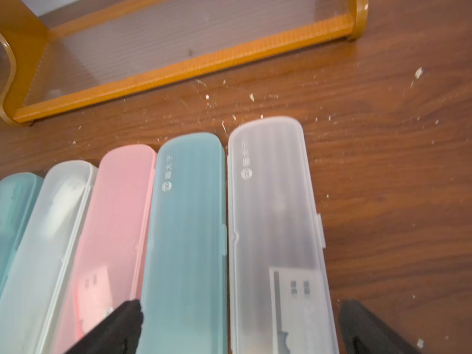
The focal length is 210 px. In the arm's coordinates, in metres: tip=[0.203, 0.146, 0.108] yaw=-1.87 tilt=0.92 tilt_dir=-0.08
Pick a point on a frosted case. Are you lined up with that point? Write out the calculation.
Frosted case: at (284, 345)
Spot straight below the gripper: (259, 305)
Offset right in the image ≈ 0.016 m
Offset up in the image ≈ -0.024 m
Image right, in the arm's axes = (cos(yaw), sin(yaw)) = (cos(-1.87), sin(-1.87)) = (-0.295, -0.956)
Image up, in the arm's axes = (-sin(yaw), cos(yaw)) = (0.956, -0.295)
Move = offset right × image right + offset up × image up = 0.016 × (-0.295, -0.956) + (-0.024) × (0.956, -0.295) = (-0.028, -0.008) m
Target = tip + move = (0.203, 0.146) + (-0.028, -0.008) = (0.175, 0.138) m
Distance to move = √((-0.028)² + (-0.008)²) = 0.029 m
Lined up (within 0.02 m)? 0.029 ≥ 0.02, so no
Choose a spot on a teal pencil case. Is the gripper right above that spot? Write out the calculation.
Teal pencil case: at (182, 350)
Spot straight below the gripper: (259, 305)
Offset right in the image ≈ -0.063 m
Offset up in the image ≈ -0.031 m
Image right, in the arm's axes = (cos(yaw), sin(yaw)) = (cos(-1.87), sin(-1.87)) = (-0.295, -0.956)
Image up, in the arm's axes = (-sin(yaw), cos(yaw)) = (0.956, -0.295)
Move = offset right × image right + offset up × image up = -0.063 × (-0.295, -0.956) + (-0.031) × (0.956, -0.295) = (-0.011, 0.069) m
Target = tip + move = (0.203, 0.146) + (-0.011, 0.069) = (0.192, 0.215) m
Distance to move = √((-0.011)² + 0.069²) = 0.070 m
Lined up (within 0.02 m)? 0.070 ≥ 0.02, so no
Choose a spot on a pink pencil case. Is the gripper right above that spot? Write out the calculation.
Pink pencil case: at (105, 280)
Spot straight below the gripper: (259, 305)
Offset right in the image ≈ -0.145 m
Offset up in the image ≈ 0.018 m
Image right, in the arm's axes = (cos(yaw), sin(yaw)) = (cos(-1.87), sin(-1.87)) = (-0.295, -0.956)
Image up, in the arm's axes = (-sin(yaw), cos(yaw)) = (0.956, -0.295)
Move = offset right × image right + offset up × image up = -0.145 × (-0.295, -0.956) + 0.018 × (0.956, -0.295) = (0.060, 0.133) m
Target = tip + move = (0.203, 0.146) + (0.060, 0.133) = (0.263, 0.279) m
Distance to move = √(0.060² + 0.133²) = 0.146 m
Lined up (within 0.02 m)? 0.146 ≥ 0.02, so no
